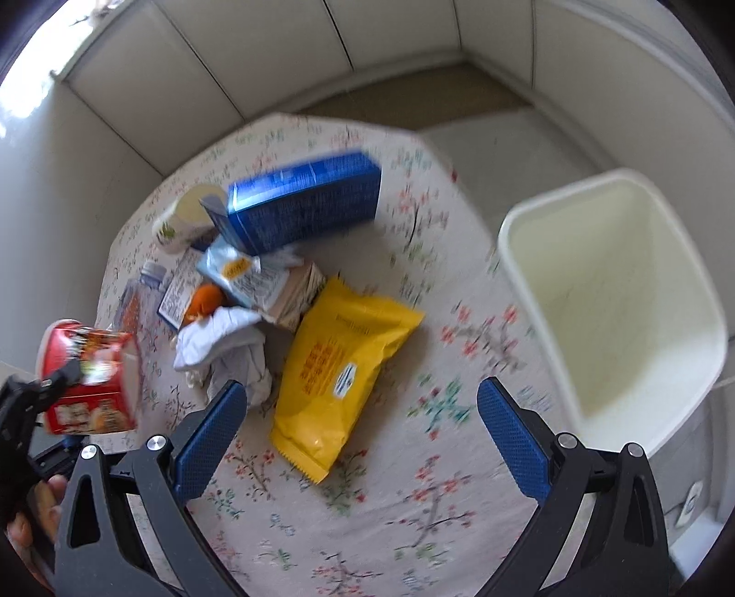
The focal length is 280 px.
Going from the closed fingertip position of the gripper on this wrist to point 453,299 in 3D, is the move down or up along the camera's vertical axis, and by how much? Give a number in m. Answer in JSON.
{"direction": "up", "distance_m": 0.040}

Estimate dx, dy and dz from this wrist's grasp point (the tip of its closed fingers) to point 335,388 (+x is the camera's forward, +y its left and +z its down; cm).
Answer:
(5.1, 1.9, 1.9)

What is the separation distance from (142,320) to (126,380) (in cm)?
18.9

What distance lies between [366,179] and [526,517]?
0.252 metres

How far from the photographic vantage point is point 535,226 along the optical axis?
19.8 cm

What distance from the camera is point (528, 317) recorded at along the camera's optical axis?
16.4 cm

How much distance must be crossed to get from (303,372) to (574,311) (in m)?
0.339

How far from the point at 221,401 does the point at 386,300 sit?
0.129 m

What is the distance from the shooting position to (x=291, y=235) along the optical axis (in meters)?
0.208

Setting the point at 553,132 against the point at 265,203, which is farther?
the point at 553,132

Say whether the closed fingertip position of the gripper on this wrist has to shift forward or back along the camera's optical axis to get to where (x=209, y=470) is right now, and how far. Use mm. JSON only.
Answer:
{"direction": "back", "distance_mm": 60}

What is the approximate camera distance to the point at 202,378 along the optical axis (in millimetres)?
213

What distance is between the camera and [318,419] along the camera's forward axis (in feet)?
0.571

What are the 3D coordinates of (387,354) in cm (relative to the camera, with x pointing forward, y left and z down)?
(17.5, -1.6, 3.1)

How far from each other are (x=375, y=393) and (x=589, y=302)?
0.321 meters

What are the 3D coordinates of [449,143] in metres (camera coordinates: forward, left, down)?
(0.574, -0.207, -0.383)

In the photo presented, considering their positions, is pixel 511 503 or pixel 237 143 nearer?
pixel 511 503

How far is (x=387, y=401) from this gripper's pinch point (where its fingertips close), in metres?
0.056

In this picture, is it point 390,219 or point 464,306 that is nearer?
point 464,306

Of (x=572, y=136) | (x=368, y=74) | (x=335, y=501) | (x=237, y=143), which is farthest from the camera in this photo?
(x=368, y=74)

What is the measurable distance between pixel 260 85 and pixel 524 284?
94.7cm

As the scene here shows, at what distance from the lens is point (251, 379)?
7.21 inches

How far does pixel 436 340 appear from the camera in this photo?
0.180 meters

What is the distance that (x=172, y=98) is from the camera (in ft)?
1.859

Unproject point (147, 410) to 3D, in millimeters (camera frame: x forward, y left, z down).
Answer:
(238, 245, 122)

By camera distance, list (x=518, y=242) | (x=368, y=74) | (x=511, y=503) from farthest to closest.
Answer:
1. (x=368, y=74)
2. (x=518, y=242)
3. (x=511, y=503)

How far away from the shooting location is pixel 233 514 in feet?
0.567
